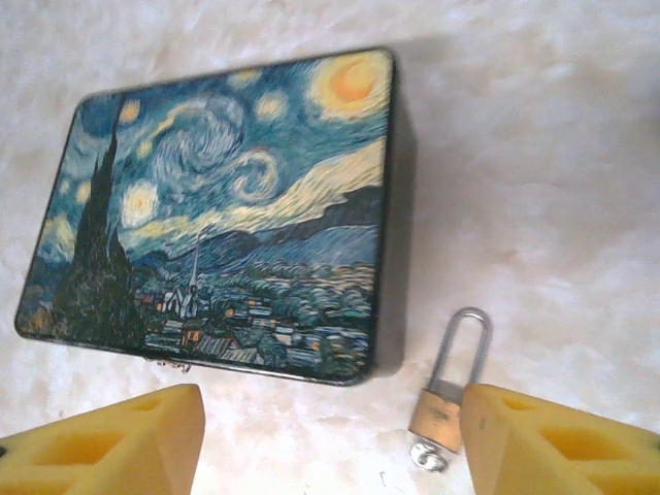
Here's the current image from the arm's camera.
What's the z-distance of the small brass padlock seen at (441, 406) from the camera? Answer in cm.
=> ~22.9 cm
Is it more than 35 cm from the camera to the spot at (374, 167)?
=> no
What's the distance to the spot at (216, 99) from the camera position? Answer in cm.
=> ~25.1 cm
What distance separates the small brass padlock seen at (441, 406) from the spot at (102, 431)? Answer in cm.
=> ~19.7 cm
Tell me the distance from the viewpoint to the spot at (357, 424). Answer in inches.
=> ~10.1 in
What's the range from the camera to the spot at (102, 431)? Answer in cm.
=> ~7.0 cm
